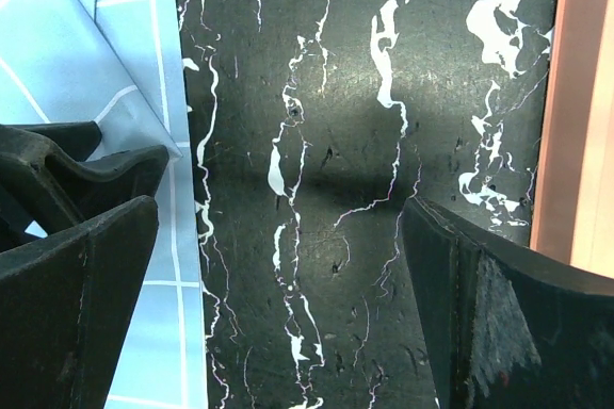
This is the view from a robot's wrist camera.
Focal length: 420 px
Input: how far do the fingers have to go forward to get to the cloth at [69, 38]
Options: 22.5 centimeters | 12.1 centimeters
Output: 12.1 centimeters
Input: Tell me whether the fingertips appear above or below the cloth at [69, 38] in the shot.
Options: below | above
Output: below
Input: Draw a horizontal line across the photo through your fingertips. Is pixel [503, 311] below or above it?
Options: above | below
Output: below
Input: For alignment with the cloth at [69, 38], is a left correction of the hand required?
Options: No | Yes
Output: Yes
